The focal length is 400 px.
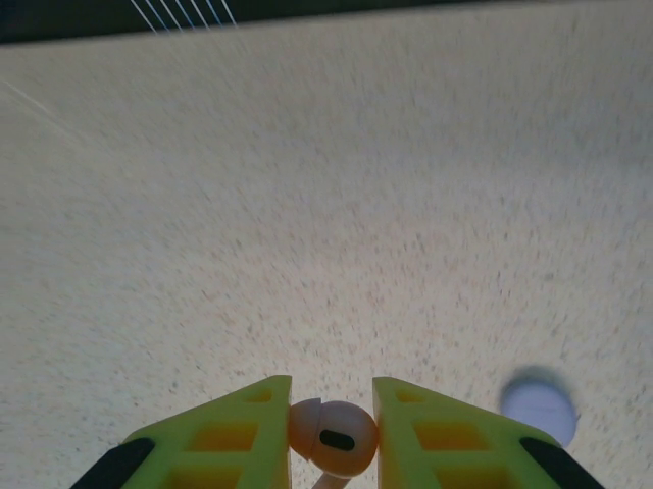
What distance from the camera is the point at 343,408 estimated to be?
8.9 centimetres

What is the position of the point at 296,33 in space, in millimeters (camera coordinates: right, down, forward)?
(-36, -243, 447)

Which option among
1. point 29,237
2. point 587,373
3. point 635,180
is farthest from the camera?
point 29,237

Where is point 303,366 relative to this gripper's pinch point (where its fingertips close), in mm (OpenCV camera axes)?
(-22, 66, 247)

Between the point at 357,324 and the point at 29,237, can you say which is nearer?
the point at 357,324

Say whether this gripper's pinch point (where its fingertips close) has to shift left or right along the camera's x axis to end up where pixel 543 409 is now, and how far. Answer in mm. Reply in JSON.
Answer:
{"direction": "right", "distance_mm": 149}

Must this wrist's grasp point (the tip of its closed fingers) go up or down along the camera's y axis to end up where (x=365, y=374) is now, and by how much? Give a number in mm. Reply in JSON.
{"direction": "down", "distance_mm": 69}

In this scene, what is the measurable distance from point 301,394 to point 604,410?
0.228 m

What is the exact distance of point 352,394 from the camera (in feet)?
1.068

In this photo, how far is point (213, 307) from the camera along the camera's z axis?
0.373 metres

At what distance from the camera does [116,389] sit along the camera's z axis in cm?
37.0

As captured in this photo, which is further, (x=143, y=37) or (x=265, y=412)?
(x=143, y=37)

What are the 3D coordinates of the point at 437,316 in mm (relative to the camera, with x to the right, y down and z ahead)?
(90, 56, 329)

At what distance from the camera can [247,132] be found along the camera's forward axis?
0.422 metres

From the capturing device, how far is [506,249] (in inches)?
13.10

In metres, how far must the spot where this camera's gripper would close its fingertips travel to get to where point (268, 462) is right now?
0.037

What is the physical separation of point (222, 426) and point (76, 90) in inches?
22.36

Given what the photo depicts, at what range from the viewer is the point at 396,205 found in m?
0.364

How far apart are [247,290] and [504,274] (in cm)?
22.5

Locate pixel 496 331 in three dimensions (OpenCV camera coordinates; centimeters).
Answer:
(13.4, 6.6, 31.6)

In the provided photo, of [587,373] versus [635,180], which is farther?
[635,180]

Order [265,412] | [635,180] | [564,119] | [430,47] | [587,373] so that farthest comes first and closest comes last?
1. [430,47]
2. [564,119]
3. [635,180]
4. [587,373]
5. [265,412]

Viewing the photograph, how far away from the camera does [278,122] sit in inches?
16.43

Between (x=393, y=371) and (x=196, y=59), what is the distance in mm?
411

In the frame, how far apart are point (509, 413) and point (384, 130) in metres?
0.266

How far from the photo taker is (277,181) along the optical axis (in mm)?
397

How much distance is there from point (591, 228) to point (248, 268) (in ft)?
0.975
